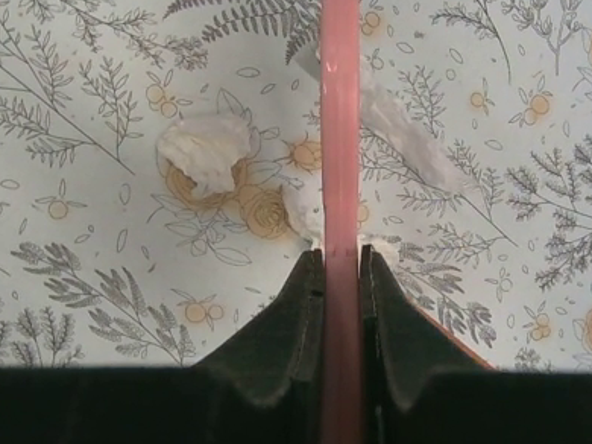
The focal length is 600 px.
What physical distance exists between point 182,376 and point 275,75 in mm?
301

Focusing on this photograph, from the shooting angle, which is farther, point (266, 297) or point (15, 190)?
point (266, 297)

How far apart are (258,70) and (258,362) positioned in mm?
261

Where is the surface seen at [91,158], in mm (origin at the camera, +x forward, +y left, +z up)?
(315, 104, 33)

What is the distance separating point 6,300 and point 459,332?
253mm

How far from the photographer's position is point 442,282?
0.36 m

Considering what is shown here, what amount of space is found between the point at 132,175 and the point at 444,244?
0.18 m

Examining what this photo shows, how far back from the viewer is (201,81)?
1.041 feet

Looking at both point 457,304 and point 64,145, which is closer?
point 64,145

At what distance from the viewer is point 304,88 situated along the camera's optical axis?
326mm

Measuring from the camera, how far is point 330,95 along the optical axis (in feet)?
0.48

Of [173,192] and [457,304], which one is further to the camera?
[457,304]

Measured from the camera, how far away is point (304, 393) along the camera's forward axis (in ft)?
0.21

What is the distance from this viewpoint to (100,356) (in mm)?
332

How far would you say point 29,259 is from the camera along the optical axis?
318 millimetres

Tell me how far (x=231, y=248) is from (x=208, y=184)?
0.04 meters

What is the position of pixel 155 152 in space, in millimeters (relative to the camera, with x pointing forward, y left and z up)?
(320, 73, 37)

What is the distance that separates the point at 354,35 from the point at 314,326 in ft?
0.27

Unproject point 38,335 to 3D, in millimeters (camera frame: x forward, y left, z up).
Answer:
(325, 133, -58)

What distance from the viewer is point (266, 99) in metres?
0.32

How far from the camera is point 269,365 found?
3.12 inches

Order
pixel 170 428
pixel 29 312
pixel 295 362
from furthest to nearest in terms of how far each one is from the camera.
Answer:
pixel 29 312, pixel 295 362, pixel 170 428

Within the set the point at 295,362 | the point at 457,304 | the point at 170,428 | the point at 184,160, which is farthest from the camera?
the point at 457,304
